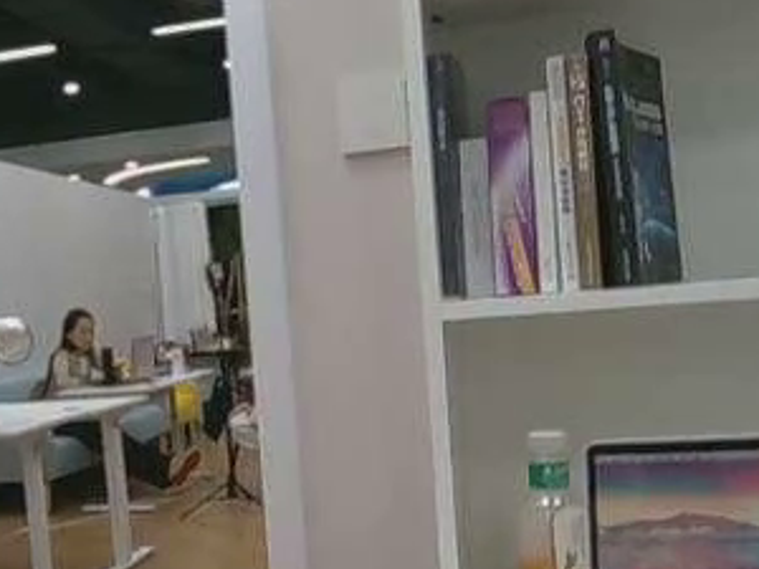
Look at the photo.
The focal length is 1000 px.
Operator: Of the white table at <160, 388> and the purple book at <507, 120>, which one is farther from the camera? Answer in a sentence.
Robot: The white table lies farther out.
